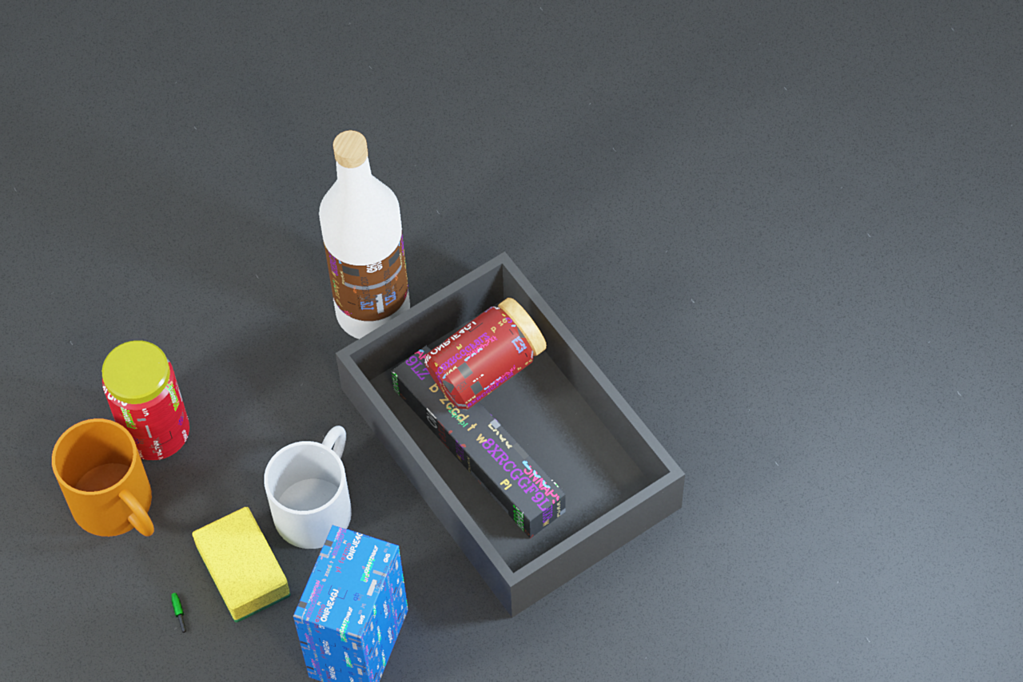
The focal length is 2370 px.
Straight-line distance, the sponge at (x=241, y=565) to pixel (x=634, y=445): 0.39 meters.
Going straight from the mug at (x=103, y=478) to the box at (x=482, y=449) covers 0.37 meters.
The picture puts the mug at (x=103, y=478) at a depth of 2.33 meters.
